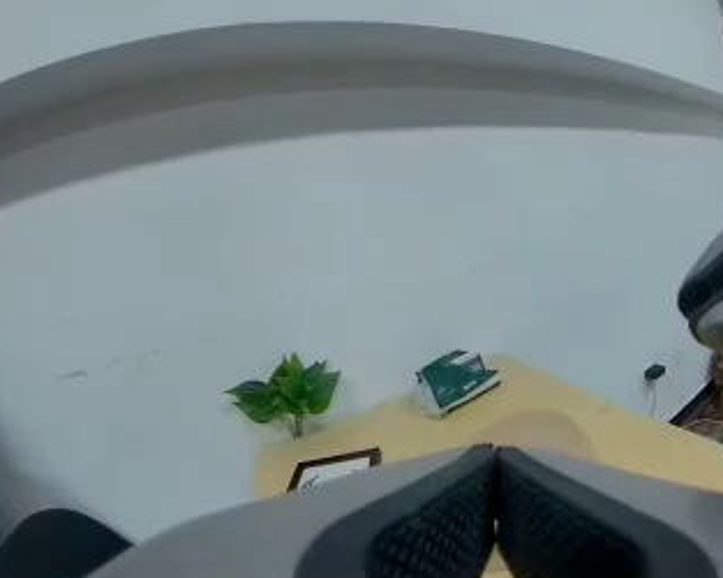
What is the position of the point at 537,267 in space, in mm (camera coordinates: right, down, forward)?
(459, -58, 843)

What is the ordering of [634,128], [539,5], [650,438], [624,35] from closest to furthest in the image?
[650,438] < [539,5] < [624,35] < [634,128]

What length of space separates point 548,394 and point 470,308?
289 mm

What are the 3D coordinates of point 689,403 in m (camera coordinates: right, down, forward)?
(1.448, 0.576, 1.089)

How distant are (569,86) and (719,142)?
1119mm

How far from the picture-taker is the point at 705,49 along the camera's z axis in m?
0.776

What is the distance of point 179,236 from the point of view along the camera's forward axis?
68.9 cm

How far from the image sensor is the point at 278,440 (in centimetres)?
75.4

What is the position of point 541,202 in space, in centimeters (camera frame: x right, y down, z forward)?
(47.1, -23.9, 83.1)

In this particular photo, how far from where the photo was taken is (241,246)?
2.335 feet

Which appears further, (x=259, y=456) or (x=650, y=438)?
(x=259, y=456)

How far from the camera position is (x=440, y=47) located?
661mm

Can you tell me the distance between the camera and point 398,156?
0.750 metres

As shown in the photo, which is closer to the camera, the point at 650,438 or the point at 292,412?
the point at 650,438

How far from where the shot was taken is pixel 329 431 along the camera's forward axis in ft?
2.437

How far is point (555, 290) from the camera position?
2.829ft

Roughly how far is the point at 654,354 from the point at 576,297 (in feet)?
1.759

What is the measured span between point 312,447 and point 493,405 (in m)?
0.368

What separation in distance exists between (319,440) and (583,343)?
0.783 metres

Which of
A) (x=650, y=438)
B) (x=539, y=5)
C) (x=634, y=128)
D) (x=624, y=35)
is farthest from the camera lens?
(x=634, y=128)

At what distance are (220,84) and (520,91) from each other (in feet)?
2.376

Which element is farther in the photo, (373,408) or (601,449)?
(373,408)

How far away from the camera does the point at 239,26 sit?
1.716ft
